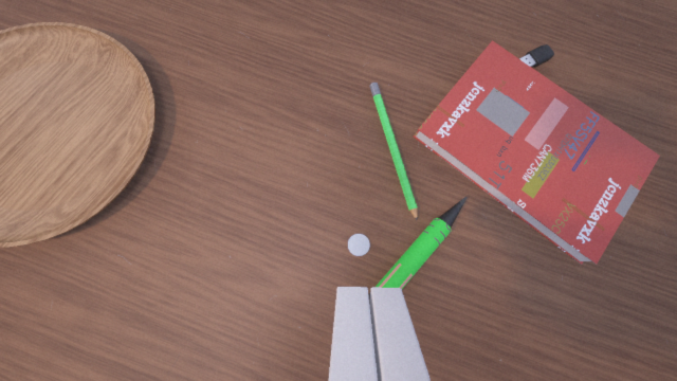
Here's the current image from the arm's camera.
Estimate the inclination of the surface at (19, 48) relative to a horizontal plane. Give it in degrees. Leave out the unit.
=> 23
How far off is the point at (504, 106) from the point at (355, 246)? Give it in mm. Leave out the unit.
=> 189
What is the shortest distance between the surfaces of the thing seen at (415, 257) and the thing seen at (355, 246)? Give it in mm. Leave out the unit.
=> 23
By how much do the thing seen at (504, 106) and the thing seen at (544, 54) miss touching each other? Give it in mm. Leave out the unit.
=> 5
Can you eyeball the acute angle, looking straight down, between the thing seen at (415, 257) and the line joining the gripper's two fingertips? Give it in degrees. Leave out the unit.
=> 48
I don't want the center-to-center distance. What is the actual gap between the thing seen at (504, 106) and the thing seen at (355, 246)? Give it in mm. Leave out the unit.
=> 103
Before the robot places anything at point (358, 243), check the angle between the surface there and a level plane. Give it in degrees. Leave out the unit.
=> 0
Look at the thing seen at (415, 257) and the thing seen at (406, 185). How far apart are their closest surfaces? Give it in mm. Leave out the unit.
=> 10
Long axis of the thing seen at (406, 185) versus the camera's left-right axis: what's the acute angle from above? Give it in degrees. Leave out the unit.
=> 75
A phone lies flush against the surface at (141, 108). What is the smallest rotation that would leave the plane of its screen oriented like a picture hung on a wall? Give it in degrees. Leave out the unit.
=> 69
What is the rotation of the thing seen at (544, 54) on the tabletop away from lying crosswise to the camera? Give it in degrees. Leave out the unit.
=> 29
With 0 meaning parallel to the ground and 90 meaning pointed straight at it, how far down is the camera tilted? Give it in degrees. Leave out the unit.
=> 76
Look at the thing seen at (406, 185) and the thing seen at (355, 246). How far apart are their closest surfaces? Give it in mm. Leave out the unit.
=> 44
